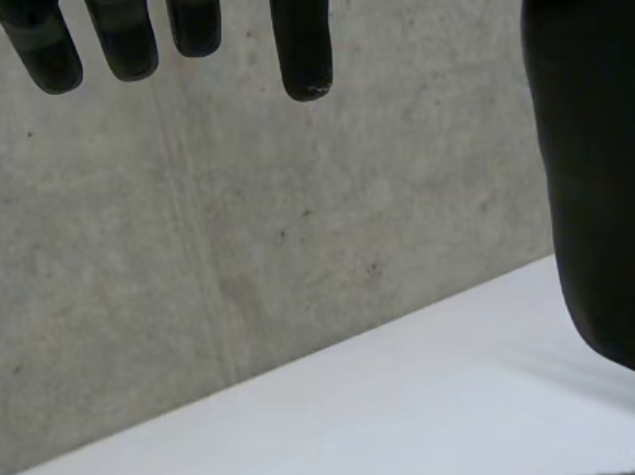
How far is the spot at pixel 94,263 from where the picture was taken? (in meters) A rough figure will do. 0.58 meters
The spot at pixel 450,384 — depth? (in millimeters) 615 millimeters
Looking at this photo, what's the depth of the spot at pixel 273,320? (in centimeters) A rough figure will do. 68 centimeters
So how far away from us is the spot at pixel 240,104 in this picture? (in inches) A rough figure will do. 25 inches
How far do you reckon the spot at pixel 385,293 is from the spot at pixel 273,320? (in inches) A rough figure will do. 6 inches
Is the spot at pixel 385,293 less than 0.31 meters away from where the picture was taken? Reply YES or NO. NO
